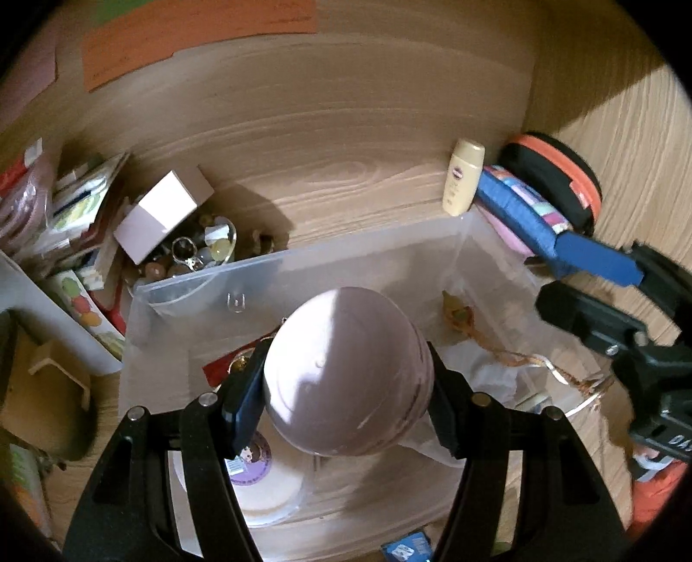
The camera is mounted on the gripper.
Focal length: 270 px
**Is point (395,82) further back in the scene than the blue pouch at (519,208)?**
No

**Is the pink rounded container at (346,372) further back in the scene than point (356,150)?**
No

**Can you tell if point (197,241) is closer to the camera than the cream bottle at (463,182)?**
Yes

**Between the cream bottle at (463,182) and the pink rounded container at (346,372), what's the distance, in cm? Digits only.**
28.5

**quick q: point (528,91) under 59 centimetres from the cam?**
Yes

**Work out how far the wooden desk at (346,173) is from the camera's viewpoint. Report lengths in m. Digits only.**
0.268

